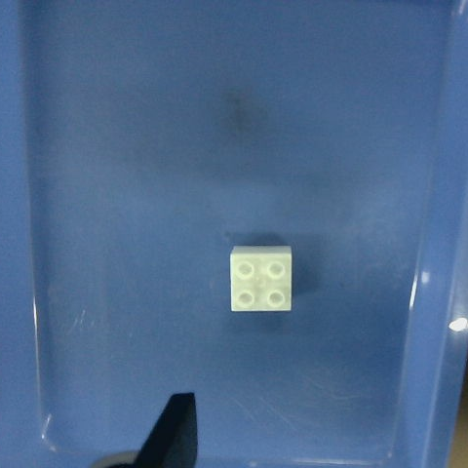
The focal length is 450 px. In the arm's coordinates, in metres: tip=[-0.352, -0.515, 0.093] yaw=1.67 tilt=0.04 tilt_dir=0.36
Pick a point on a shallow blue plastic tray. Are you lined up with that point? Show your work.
Shallow blue plastic tray: at (165, 136)
Where the gripper would land: (320, 302)
Error right in the image ≈ -0.085 m
Error up in the image ≈ 0.099 m
Image right, in the arm's axes = (cos(yaw), sin(yaw)) = (cos(1.67), sin(1.67)) = (-0.099, 0.995)
Image up, in the arm's axes = (-sin(yaw), cos(yaw)) = (-0.995, -0.099)
Move = error right × image right + error up × image up = -0.085 × (-0.099, 0.995) + 0.099 × (-0.995, -0.099) = (-0.090, -0.094) m
Target = tip + move = (-0.352, -0.515) + (-0.090, -0.094) = (-0.442, -0.609) m
Length of the move = √((-0.090)² + (-0.094)²) = 0.130 m
Lined up (within 0.02 m)? 0.130 ≥ 0.02, so no
